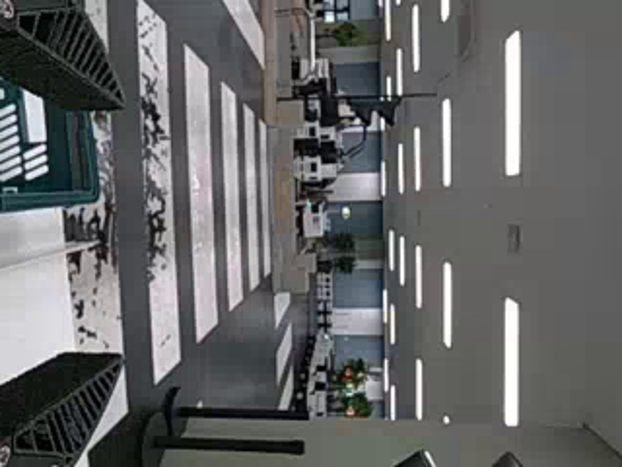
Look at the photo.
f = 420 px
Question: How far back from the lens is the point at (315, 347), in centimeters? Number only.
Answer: 1179.0

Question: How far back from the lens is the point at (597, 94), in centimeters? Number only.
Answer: 269.5

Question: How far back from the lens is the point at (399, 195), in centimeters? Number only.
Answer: 1096.4

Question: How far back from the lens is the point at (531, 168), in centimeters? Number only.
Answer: 361.7

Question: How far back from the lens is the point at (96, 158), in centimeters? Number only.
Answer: 35.6

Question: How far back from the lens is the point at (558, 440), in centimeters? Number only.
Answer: 271.6

